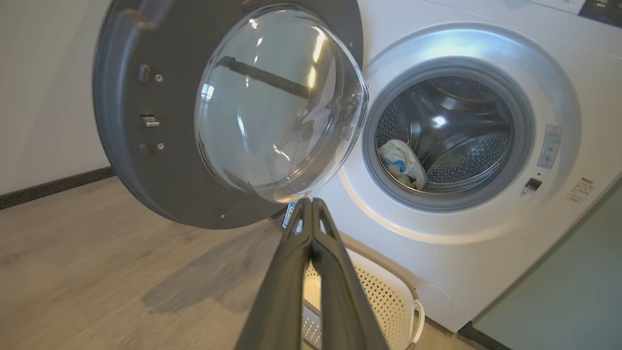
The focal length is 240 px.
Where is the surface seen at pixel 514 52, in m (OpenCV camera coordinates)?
(0.365, -0.210, 0.403)

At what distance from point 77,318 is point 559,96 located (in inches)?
41.64

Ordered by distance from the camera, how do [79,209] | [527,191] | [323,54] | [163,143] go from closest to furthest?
1. [163,143]
2. [323,54]
3. [527,191]
4. [79,209]

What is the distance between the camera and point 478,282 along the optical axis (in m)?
0.56

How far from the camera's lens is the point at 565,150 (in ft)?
1.36

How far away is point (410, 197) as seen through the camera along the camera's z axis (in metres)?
0.60

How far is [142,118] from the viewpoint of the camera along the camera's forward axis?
24.6 centimetres

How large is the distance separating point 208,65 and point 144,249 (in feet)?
2.11

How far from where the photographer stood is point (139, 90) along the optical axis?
0.23m

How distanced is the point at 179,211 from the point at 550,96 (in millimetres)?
651

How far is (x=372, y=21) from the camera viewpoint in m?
0.49

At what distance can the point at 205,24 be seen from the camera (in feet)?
0.80

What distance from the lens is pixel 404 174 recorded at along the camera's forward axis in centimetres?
69.7

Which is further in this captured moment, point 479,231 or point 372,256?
point 372,256

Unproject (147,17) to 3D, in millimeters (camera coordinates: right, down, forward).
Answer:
(-151, -143, 213)

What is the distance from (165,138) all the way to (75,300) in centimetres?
56.3

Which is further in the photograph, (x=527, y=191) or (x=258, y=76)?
(x=527, y=191)

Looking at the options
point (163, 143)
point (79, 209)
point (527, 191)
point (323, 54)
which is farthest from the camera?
point (79, 209)

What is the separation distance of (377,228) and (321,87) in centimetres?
42.8

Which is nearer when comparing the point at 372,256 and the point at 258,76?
the point at 258,76

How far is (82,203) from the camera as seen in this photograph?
2.486 feet

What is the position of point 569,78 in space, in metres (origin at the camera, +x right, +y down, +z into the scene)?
(0.436, -0.153, 0.370)

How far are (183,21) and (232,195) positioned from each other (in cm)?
25.9
